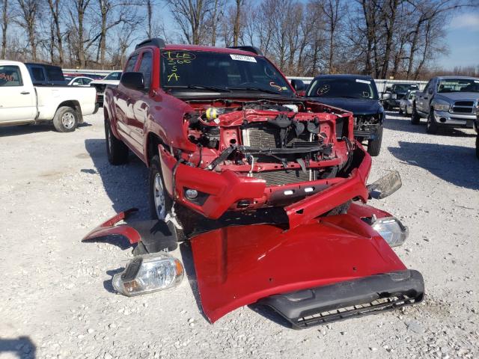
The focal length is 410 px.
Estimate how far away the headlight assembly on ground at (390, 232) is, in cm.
398.0
